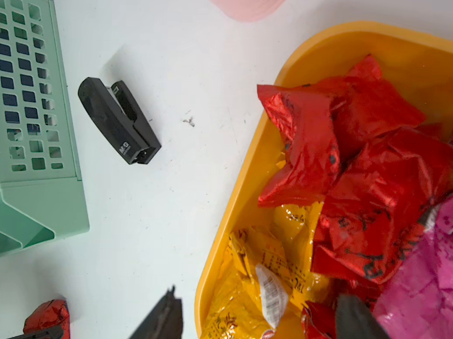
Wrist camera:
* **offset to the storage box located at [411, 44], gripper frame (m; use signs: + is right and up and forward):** [0.082, 0.064, 0.097]
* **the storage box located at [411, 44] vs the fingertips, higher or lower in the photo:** higher
